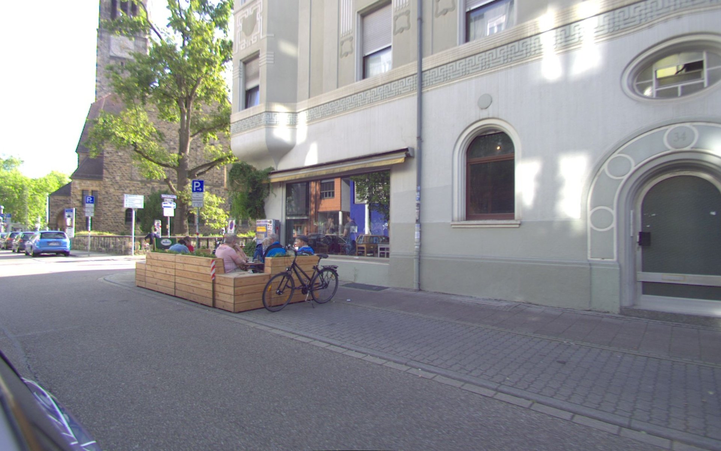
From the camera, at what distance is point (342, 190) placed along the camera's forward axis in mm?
17467

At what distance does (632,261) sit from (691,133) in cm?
207

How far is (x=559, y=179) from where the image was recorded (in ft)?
22.8

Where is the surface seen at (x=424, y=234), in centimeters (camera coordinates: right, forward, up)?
(162, 870, -23)

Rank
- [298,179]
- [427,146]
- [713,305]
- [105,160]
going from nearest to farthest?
1. [713,305]
2. [427,146]
3. [298,179]
4. [105,160]

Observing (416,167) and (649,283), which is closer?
(649,283)

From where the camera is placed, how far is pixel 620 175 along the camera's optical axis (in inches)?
249

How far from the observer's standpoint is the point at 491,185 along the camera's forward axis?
11771 mm

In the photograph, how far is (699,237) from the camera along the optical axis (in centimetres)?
585

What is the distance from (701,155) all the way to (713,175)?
1.30ft

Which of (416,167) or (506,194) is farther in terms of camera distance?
(506,194)

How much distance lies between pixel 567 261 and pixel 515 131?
8.77ft

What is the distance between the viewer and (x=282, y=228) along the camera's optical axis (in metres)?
12.3

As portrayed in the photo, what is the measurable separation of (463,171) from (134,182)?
131ft

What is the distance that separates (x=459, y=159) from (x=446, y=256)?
2.10 meters

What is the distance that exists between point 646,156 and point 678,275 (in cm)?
192

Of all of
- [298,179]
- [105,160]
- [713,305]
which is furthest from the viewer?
[105,160]

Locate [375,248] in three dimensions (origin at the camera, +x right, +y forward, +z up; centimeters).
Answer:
(56, 1029, -66)

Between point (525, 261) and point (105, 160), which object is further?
point (105, 160)

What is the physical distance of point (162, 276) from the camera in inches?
342

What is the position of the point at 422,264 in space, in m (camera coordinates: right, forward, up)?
(1.56, 8.67, -0.89)

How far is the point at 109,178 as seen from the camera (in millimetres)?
38024

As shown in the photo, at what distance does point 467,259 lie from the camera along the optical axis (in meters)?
7.99
